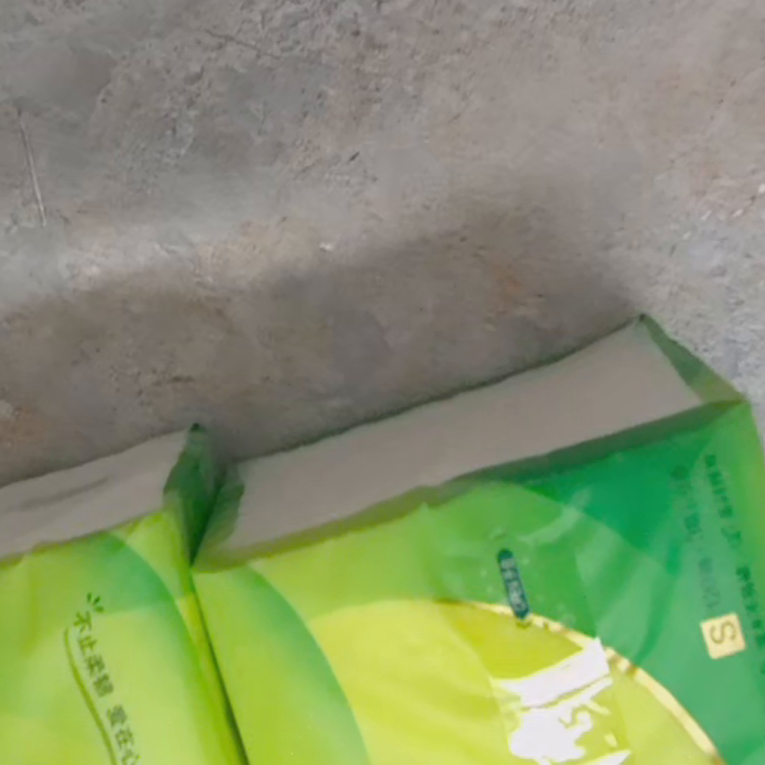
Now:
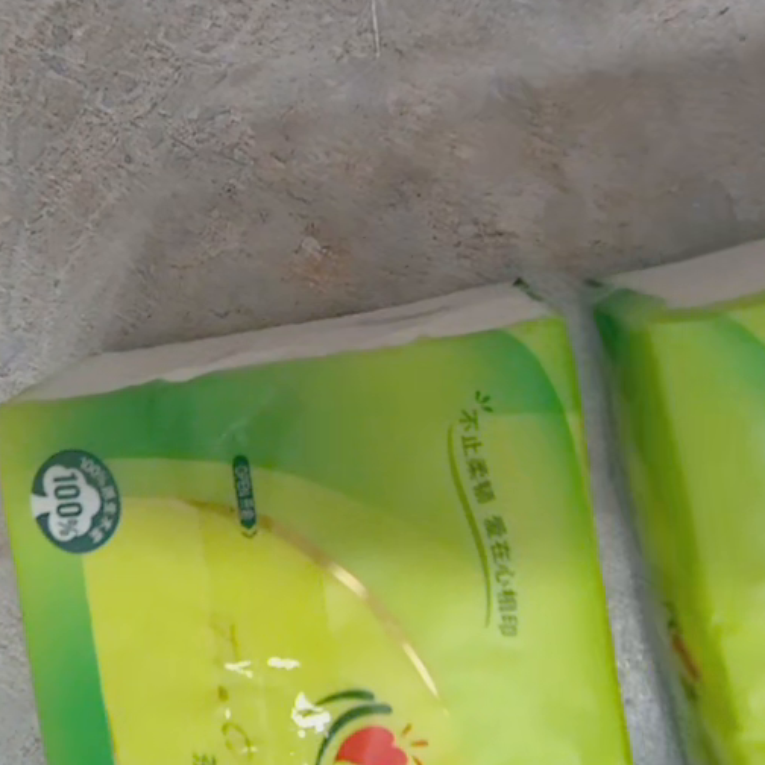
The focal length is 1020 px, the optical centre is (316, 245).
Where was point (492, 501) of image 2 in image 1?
[112, 693]
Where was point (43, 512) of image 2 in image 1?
out of view
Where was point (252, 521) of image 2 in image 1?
out of view
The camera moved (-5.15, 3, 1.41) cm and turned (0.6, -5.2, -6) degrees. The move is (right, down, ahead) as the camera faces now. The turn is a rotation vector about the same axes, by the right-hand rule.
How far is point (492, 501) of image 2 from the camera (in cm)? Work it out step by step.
Same point in image 1: (112, 693)
Lens distortion: small, but non-square pixels can throw off triangulation
Depth by eye ~ 15.2 cm
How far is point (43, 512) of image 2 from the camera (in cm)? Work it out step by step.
Same point in image 1: out of view, so can't triangulate
Depth by eye ~ 16.4 cm
